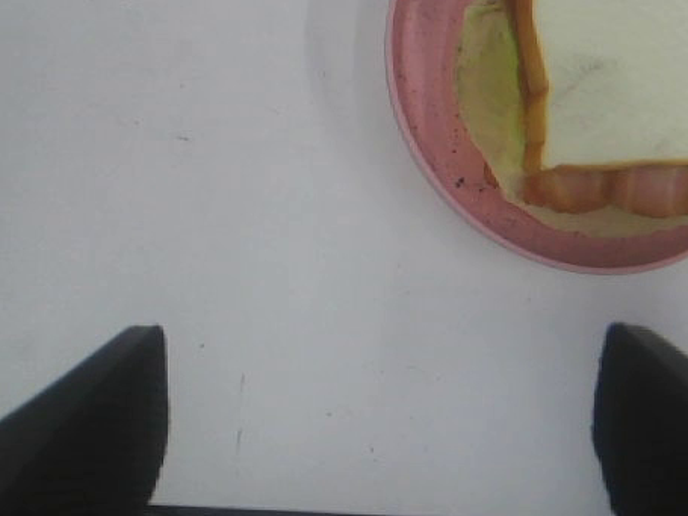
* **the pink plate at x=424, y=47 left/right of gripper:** right
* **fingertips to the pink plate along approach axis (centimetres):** 28
